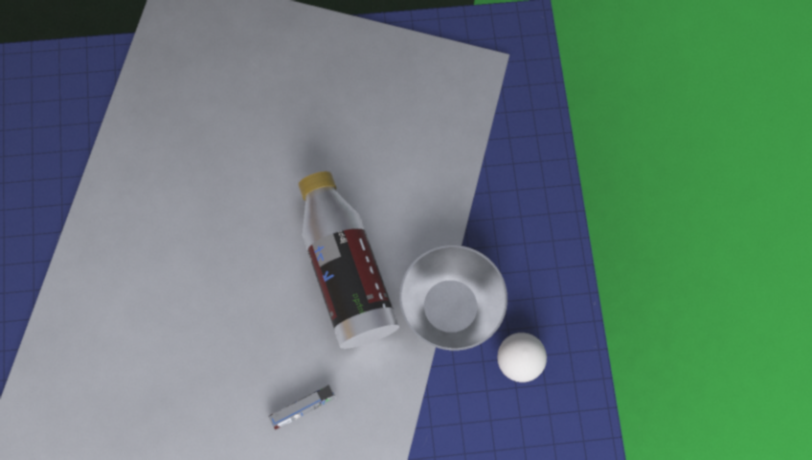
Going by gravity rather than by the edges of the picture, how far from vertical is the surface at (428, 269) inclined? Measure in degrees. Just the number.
32

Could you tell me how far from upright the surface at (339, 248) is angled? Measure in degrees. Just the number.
87

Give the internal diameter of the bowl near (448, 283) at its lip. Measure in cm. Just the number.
8.4

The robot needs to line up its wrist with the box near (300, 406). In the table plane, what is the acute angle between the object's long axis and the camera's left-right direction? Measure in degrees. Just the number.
28

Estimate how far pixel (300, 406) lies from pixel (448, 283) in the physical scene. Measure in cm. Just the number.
16.2

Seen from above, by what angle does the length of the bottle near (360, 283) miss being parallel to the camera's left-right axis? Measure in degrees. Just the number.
71

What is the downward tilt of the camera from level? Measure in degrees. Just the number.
73

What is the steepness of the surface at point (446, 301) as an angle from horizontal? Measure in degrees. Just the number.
0

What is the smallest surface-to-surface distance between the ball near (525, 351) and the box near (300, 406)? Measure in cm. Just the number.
13.5

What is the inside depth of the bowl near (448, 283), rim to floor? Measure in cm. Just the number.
3.2

